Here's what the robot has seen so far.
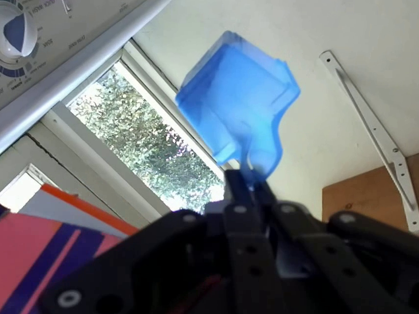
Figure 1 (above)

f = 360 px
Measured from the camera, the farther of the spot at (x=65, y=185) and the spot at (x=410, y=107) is the spot at (x=410, y=107).
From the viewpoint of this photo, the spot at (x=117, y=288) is 9 cm away.
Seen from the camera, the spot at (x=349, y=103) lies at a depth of 98 cm.
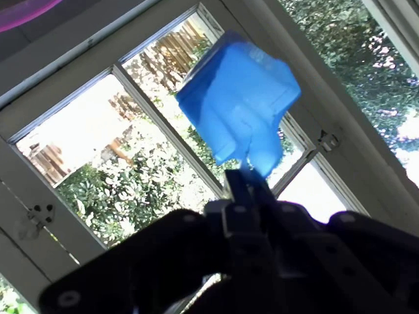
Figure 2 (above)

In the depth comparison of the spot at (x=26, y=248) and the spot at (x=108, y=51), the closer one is the spot at (x=26, y=248).
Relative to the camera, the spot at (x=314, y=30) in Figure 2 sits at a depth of 271 cm.
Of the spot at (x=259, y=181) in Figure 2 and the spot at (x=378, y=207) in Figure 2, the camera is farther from the spot at (x=378, y=207) in Figure 2.
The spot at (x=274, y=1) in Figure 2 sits 79 cm from the camera.
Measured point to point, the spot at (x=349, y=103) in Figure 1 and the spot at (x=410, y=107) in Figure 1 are 14 cm apart.
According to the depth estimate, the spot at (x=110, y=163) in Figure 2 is 67 cm from the camera.
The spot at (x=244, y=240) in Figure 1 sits 10 cm from the camera.
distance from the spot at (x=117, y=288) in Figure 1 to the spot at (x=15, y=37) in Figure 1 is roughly 37 cm
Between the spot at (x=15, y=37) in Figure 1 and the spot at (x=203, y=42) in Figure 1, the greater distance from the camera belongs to the spot at (x=203, y=42) in Figure 1.
